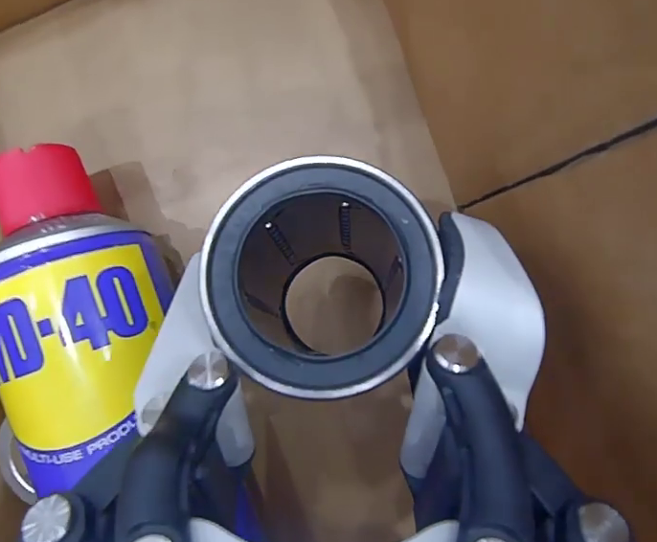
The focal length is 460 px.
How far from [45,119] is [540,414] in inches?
9.19

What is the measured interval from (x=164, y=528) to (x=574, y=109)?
0.279ft

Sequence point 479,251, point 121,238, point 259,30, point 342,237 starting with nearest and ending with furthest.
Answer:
point 479,251
point 342,237
point 121,238
point 259,30

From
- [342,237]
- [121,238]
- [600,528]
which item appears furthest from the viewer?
[121,238]

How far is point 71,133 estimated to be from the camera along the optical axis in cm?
19.6

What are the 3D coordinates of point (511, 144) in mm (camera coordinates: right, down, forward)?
(40, -29, 99)

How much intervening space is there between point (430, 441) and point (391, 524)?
126 millimetres

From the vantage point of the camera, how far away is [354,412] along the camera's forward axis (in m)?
0.19

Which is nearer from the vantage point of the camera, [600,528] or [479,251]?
[600,528]

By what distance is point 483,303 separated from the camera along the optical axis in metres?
0.09

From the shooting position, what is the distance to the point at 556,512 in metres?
0.07

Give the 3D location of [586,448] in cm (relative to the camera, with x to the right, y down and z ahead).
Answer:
(6.9, 4.8, 11.9)

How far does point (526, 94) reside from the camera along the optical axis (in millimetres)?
82

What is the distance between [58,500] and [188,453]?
0.84 inches

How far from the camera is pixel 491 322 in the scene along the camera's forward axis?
0.09 m

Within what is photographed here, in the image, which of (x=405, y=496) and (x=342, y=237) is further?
(x=405, y=496)

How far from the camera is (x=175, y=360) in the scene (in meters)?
0.09

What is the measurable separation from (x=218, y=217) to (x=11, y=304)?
8.7 cm

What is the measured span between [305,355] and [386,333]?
0.02 meters

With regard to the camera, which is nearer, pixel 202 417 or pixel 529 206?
pixel 202 417

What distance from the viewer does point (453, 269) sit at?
9.2 cm

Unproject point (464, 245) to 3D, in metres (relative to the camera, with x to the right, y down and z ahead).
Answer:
(0.027, -0.005, 0.093)

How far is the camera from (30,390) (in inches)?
5.43
